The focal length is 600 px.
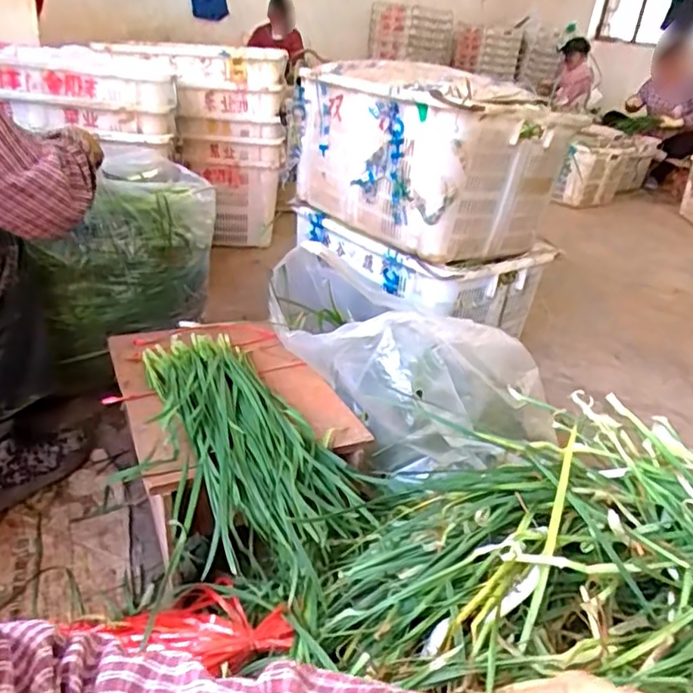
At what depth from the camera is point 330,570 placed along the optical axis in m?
0.759

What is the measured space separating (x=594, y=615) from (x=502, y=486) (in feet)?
0.581

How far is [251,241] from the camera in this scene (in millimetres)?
2241

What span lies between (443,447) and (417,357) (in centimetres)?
14.8

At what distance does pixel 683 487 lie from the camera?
658 millimetres

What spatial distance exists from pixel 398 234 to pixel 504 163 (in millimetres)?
282

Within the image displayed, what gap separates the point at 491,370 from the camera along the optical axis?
101.4cm

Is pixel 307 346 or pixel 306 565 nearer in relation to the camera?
pixel 306 565

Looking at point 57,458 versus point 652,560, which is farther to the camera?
point 57,458

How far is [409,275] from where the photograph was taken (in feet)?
4.769

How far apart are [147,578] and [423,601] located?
524mm

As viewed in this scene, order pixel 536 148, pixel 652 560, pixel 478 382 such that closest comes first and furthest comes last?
pixel 652 560 < pixel 478 382 < pixel 536 148

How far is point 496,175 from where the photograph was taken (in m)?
1.330

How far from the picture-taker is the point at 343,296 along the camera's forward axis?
129.2 centimetres

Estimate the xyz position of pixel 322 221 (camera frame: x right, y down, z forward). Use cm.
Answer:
(-6.5, -33.9, 161.6)

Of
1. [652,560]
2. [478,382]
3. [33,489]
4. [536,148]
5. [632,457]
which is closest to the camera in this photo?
[652,560]

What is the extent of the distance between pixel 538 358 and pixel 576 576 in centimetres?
130.3

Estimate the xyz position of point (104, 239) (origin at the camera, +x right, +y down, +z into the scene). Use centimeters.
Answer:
(-46.6, -20.6, 114.8)

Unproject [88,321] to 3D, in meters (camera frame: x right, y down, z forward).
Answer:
(-0.526, -0.050, 1.214)

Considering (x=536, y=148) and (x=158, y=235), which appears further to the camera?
(x=536, y=148)

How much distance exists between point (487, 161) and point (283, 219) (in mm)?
1243

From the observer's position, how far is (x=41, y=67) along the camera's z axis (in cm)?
128.3

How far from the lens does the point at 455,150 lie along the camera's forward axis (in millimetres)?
1227
